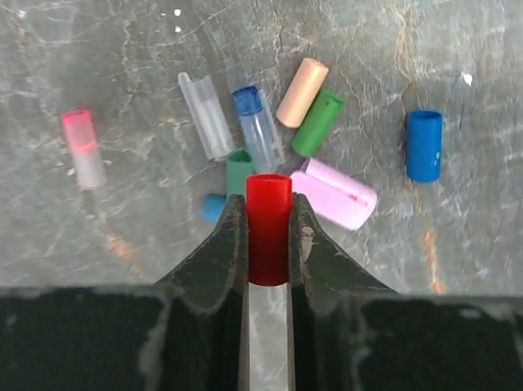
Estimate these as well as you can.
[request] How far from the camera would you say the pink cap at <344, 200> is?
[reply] approx. 0.206 m
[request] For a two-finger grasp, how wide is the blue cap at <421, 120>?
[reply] approx. 0.015 m
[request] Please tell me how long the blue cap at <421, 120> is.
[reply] approx. 0.033 m
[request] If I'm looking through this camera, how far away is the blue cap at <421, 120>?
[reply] approx. 0.193 m
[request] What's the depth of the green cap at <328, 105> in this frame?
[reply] approx. 0.194 m
